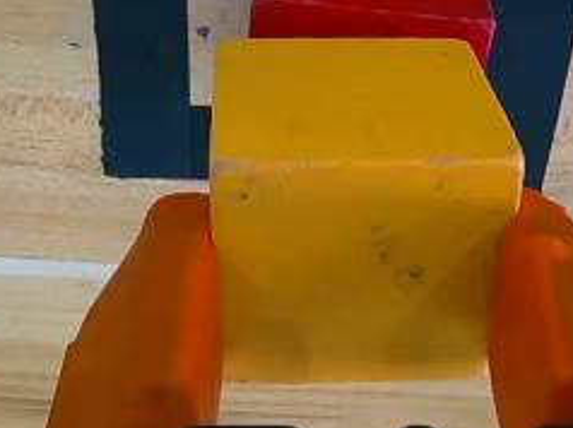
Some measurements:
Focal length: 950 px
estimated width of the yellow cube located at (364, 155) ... 1.6 inches
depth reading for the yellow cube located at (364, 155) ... 4.9 inches
